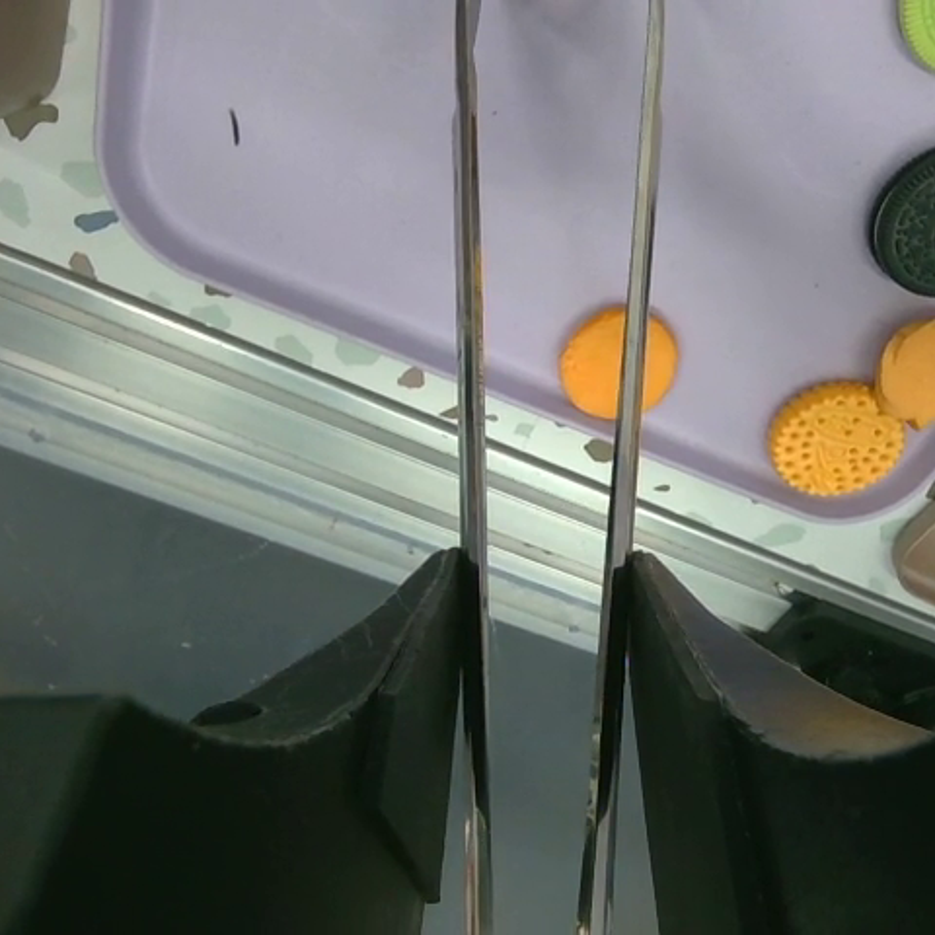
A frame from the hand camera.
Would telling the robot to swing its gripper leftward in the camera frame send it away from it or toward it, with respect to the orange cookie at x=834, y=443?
away from it
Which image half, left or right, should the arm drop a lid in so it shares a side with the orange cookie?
right
